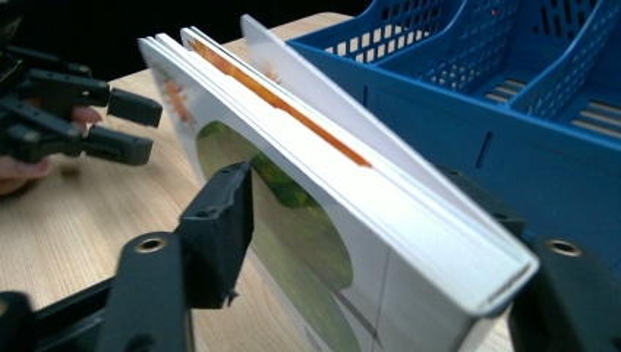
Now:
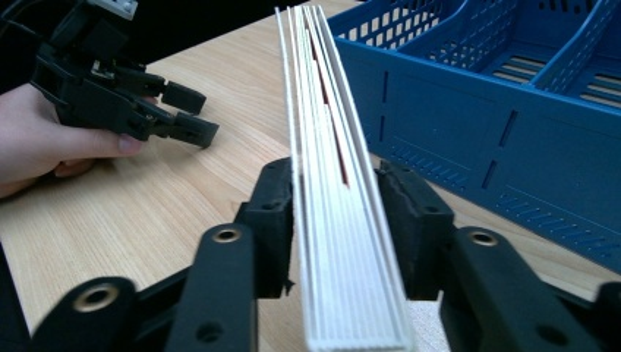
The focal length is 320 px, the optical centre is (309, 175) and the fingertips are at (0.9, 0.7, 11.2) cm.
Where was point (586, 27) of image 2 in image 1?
[572, 51]
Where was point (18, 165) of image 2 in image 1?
out of view
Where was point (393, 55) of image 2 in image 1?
[372, 69]
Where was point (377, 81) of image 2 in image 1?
[357, 95]
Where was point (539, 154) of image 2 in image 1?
[516, 179]
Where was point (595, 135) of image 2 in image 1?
[571, 162]
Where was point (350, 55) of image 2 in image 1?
[331, 68]
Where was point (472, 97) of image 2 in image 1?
[448, 116]
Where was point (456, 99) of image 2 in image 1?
[432, 117]
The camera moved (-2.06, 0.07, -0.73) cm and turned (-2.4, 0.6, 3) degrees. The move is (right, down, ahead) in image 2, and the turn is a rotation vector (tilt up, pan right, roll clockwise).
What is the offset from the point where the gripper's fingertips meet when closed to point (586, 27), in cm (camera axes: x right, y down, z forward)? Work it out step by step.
Same point in image 1: (572, 51)
Lens distortion: small
Without the rotation = (572, 51) rotated by (2.4, -0.6, -3) degrees = (564, 23)
Parallax in x = 564 - 586 = -22 px
Pixels from centre = 564 - 309 = 255 px
Depth = (focal length · move right - pixels from centre · move ahead) / parallax = (320 · (-2.06) - 255 · (-0.73)) / (-22) = (-659.2 - (-186.15)) / (-22) = -473.05 / (-22) = 21.5 cm
Right of the camera ≈ 18.8 cm
Down from the camera ≈ -10.1 cm
Offset = (right, down, depth) - fingertips = (18.8, -10.1, 21.5) - (0.9, 0.7, 11.2) = (17.9, -10.8, 10.3) cm
Is that point where the fingertips would close? no
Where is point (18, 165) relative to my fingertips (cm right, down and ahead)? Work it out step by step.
Same point in image 1: out of view, so can't triangulate
Estimated depth ≈ 24.1 cm
Right of the camera ≈ -22.2 cm
Down from the camera ≈ -0.8 cm
Offset = (right, down, depth) - fingertips = (-22.2, -0.8, 24.1) - (0.9, 0.7, 11.2) = (-23.1, -1.5, 12.9) cm
Is that point where the fingertips would close? no
